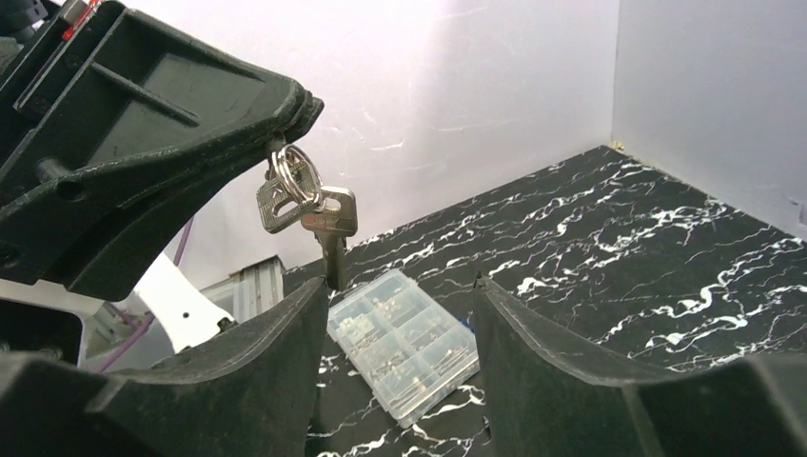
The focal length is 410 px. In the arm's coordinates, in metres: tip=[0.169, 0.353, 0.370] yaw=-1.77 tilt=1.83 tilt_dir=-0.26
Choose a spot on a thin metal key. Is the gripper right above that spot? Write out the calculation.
Thin metal key: at (331, 224)
Going straight down, the gripper lands: below the image
Offset right in the image ≈ -0.004 m
Offset up in the image ≈ -0.015 m, after correcting for the viewing angle (in raw pixels, the point is above the landing spot)
Image right, in the arm's axes = (cos(yaw), sin(yaw)) = (cos(-1.77), sin(-1.77)) = (-0.198, -0.980)
Image up, in the arm's axes = (-sin(yaw), cos(yaw)) = (0.980, -0.198)
Move = offset right × image right + offset up × image up = -0.004 × (-0.198, -0.980) + (-0.015) × (0.980, -0.198) = (-0.014, 0.007) m
New position = tip + move = (0.169, 0.353) + (-0.014, 0.007) = (0.155, 0.360) m
Length of the move = √((-0.014)² + 0.007²) = 0.016 m
Lined up (within 0.02 m)? 0.016 < 0.02, so yes
